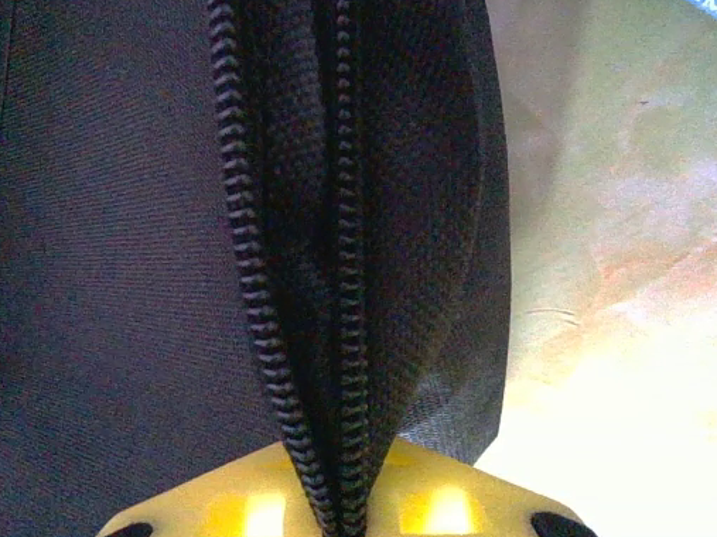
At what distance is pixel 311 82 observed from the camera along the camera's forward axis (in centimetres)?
7.0

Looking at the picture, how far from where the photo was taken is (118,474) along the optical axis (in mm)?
164

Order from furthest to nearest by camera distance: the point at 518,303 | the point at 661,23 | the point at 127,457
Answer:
the point at 127,457
the point at 518,303
the point at 661,23

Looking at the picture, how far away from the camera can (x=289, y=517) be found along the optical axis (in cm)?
6.7

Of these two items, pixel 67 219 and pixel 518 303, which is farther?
pixel 67 219

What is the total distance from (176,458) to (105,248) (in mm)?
65

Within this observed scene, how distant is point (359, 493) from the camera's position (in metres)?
0.074

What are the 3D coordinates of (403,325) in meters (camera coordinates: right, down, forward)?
(0.006, 0.008, 0.077)

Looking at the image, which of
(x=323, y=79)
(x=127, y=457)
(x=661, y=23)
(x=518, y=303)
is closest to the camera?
(x=323, y=79)

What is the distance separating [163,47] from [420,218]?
100 millimetres

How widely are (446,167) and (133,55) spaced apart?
4.25 inches

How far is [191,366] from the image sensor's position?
150mm

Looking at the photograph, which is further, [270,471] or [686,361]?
[686,361]

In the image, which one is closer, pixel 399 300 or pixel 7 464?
pixel 399 300

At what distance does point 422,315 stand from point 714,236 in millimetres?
63

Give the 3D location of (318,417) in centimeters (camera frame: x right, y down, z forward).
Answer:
(-0.5, 2.0, 7.3)

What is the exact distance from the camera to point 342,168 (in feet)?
0.236

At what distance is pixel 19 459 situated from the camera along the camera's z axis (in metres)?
0.178

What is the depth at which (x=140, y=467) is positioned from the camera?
0.529 ft

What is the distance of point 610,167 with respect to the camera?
0.109 metres

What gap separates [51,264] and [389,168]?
14.2cm

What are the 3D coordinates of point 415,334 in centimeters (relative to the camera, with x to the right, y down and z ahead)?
(0.8, 0.9, 7.8)
